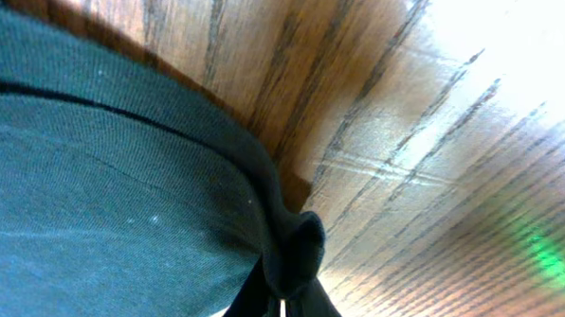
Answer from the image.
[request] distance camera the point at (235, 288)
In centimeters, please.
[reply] 11.2 cm from the camera.
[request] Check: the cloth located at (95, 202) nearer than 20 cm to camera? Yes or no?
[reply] Yes
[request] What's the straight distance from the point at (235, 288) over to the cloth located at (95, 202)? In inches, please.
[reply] 2.2 in or so.
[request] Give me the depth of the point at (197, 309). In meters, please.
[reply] Estimated at 0.129 m.
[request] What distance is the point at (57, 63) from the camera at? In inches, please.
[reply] Depth: 2.3 in.
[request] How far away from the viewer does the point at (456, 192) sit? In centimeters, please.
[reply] Close to 7.3 cm.
